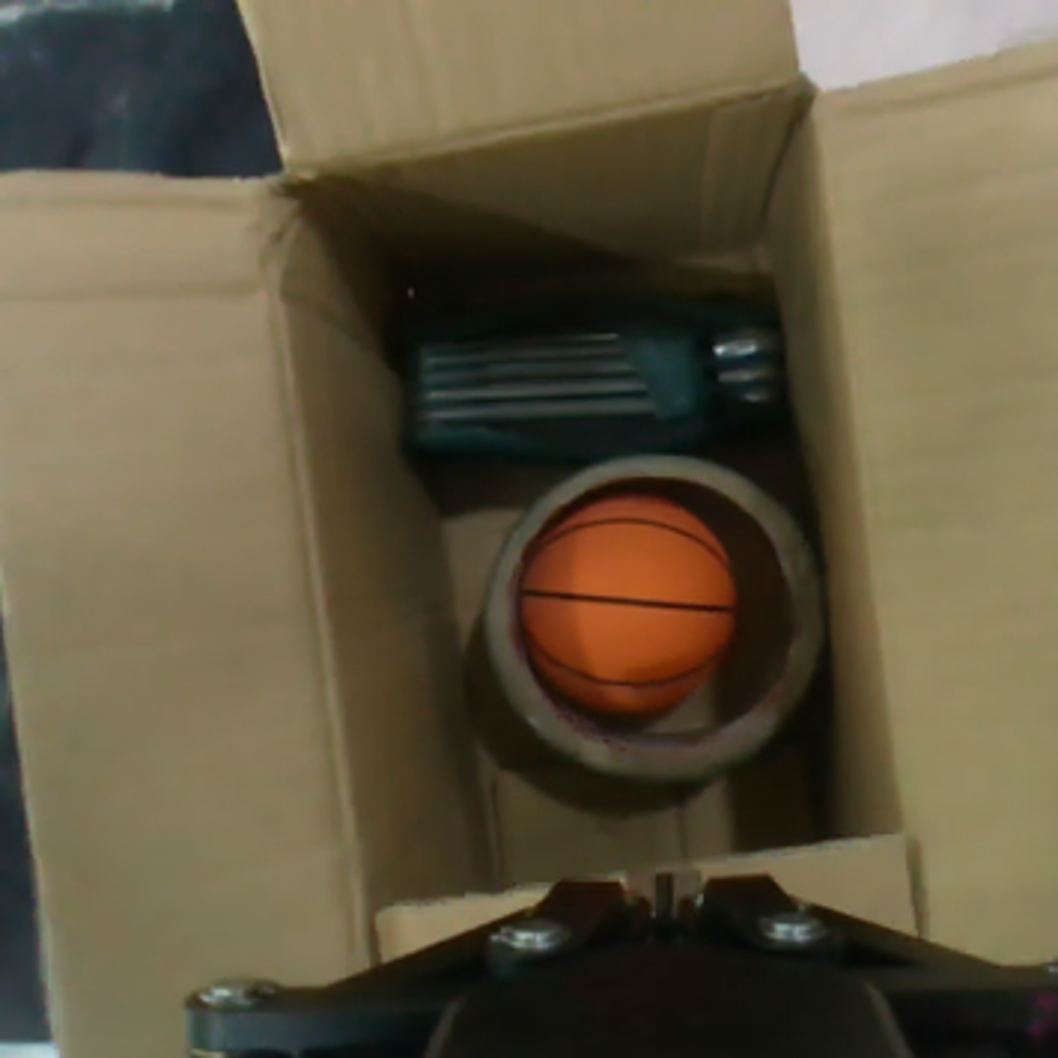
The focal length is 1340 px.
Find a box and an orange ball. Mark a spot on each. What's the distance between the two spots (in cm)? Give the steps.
Box: at (543, 144), depth: about 27.5 cm
Orange ball: at (630, 600), depth: about 34.4 cm
Offset in the image plane: about 9.8 cm
Depth offset = 34.4 - 27.5 = 6.9 cm
Total distance = sqrt(offset in the image plane^2 + depth offset^2) = sqrt(9.8^2 + 6.9^2) = 12.0 cm
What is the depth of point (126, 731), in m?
0.24
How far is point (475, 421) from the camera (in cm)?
35.7
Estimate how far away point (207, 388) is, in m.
0.26
